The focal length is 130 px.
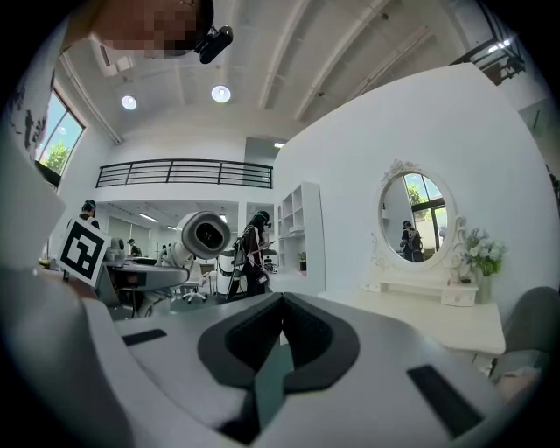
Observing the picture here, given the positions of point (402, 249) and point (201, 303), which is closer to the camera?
point (402, 249)

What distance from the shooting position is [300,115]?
4.385m

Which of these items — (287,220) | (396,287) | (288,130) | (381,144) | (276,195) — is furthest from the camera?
(288,130)

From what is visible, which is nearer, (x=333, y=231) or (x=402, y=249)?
(x=402, y=249)

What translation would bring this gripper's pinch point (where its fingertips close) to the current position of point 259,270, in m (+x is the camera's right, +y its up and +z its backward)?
(-0.282, -0.506, -1.515)

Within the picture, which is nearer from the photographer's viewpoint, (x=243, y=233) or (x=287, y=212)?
(x=243, y=233)

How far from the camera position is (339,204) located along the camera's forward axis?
1313 millimetres

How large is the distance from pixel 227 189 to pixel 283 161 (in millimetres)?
1719

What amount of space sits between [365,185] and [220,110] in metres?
5.719

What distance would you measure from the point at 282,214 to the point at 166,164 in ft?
12.837

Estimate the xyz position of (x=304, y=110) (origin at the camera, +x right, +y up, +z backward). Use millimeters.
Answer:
(897, 4591, -4196)

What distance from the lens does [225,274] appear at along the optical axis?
2220mm

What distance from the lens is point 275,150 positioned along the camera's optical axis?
4.659 m

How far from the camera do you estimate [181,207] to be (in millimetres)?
3662

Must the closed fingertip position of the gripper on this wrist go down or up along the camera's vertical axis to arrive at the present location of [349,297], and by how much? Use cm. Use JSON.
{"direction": "down", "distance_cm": 40.4}

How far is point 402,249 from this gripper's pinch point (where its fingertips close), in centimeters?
100.1

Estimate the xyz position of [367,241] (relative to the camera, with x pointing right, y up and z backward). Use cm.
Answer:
(69.9, -12.3, -96.7)

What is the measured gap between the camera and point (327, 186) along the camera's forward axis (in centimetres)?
149.2

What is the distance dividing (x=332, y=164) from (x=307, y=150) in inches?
30.58

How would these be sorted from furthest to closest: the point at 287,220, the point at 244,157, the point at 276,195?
the point at 244,157 > the point at 276,195 > the point at 287,220

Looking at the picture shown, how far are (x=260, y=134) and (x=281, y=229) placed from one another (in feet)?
13.213

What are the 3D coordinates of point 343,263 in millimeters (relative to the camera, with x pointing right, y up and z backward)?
(612, -370, -1230)

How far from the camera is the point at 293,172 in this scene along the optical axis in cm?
245.6

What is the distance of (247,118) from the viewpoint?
4070mm

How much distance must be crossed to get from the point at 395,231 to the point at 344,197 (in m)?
0.602

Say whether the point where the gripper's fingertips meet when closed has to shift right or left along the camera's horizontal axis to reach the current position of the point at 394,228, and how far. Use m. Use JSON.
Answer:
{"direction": "right", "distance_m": 0.790}

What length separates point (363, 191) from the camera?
100.9 cm
